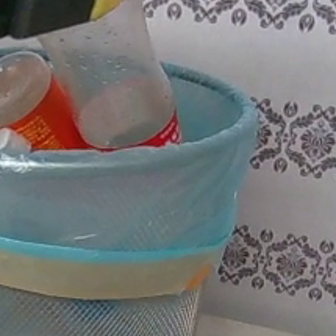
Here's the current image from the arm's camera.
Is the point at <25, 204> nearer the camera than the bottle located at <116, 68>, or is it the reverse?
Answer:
Should be the point at <25, 204>.
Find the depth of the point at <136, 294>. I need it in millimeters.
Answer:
That's 325 mm.
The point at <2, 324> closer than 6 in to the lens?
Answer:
No.
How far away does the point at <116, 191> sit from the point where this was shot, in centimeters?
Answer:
Maybe 29.0 cm.
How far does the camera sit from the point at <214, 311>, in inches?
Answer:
27.2 in from the camera.
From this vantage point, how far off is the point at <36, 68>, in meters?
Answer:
Its depth is about 0.389 m.
